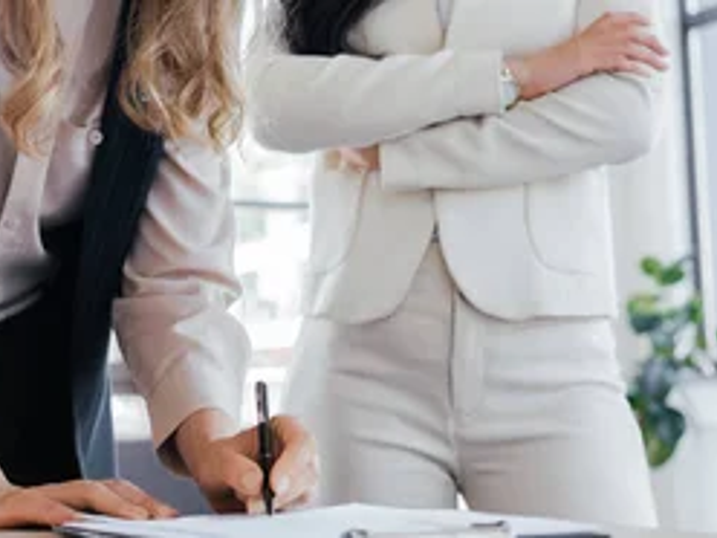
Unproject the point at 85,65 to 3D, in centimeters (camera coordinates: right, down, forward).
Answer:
(-21, -16, 107)

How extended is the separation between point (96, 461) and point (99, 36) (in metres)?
0.37

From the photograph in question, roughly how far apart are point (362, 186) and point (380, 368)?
22 centimetres

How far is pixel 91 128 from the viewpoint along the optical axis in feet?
3.48

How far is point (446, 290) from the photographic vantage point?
140 cm

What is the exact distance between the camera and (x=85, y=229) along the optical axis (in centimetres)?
107

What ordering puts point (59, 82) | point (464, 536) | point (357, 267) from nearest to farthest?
point (464, 536) < point (59, 82) < point (357, 267)

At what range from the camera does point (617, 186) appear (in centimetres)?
416

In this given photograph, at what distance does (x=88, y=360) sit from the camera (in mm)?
1118

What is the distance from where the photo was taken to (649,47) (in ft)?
5.15

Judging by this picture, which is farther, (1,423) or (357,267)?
(357,267)

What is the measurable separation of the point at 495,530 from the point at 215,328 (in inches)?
17.5

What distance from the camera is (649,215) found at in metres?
4.07

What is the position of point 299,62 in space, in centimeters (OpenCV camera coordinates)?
(-7, -24, 158)

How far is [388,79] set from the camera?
150 cm

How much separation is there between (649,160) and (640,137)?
8.33ft

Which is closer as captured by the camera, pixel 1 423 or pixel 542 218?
pixel 1 423

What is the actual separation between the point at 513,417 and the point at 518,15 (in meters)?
0.49

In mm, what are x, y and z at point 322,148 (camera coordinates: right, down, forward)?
(-41, -137, 1565)

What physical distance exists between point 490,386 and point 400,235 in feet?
0.62

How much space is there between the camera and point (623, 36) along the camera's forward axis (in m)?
1.55

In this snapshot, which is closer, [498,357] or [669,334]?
[498,357]

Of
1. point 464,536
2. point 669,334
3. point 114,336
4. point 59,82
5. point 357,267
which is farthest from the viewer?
point 669,334
